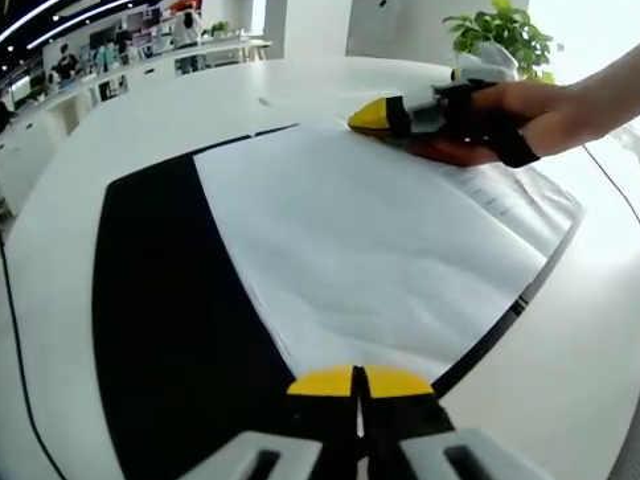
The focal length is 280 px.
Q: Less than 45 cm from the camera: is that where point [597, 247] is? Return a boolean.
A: true
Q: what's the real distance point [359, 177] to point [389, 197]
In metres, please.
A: approx. 0.036 m
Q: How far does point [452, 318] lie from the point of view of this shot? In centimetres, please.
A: approx. 13.8 cm
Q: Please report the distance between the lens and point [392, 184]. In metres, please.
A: approx. 0.227 m
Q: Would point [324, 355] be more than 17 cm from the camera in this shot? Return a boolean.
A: false
